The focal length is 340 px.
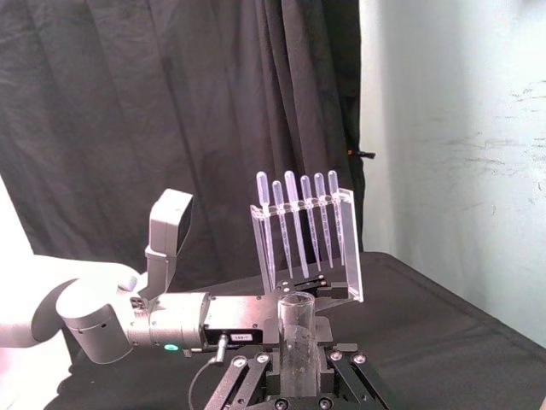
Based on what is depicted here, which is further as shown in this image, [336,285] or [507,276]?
[507,276]

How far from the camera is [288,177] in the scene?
0.523 m

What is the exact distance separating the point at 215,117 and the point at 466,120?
76.0 centimetres

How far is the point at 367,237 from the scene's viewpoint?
1581 mm

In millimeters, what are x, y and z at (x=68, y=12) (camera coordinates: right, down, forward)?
(-684, -653, 1098)

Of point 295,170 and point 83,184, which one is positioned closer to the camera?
point 295,170

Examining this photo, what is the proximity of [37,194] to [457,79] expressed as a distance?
4.680 feet

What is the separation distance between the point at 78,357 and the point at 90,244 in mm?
832

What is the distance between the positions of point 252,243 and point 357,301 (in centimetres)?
70.8

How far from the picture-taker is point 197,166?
119.2 cm

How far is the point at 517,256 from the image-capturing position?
0.752 meters

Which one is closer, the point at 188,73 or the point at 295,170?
the point at 295,170

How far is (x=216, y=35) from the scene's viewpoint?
1.093m

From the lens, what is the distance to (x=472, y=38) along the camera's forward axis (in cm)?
75.2

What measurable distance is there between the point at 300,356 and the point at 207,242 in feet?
3.728

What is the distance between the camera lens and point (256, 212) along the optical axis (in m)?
0.515

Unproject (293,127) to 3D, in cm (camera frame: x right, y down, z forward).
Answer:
(4.9, -23.8, 96.8)

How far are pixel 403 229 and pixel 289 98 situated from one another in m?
0.653

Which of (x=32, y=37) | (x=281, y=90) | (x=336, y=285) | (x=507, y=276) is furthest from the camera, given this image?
(x=32, y=37)

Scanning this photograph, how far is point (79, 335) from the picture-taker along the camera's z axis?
336 mm

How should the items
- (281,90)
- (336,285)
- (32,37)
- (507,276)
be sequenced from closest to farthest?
(336,285) < (507,276) < (281,90) < (32,37)

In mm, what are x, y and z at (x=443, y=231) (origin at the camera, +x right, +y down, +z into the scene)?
(502, 65, 1006)

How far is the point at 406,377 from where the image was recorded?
39.3 centimetres
